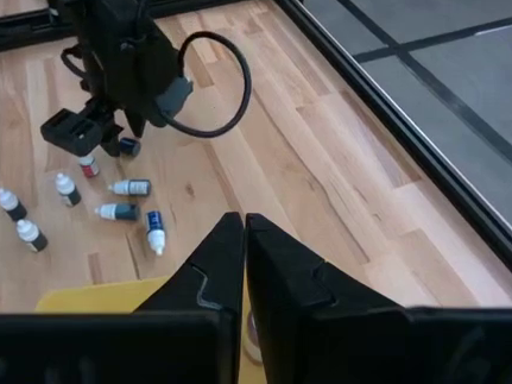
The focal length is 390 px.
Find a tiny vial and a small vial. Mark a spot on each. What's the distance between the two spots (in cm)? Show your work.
Tiny vial: pixel (65, 186), depth ≈ 42.3 cm
Small vial: pixel (134, 187), depth ≈ 44.1 cm
Gap across the image ≈ 7.2 cm
Depth gap = 44.1 - 42.3 = 1.8 cm
Total distance = sqrt(gap across the image^2 + depth gap^2) = sqrt(7.2^2 + 1.8^2) = 7.4 cm
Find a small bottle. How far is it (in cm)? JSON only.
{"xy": [29, 233], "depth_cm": 38.9}
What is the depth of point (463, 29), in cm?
210.9
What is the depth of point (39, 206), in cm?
44.6
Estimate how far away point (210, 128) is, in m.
0.517
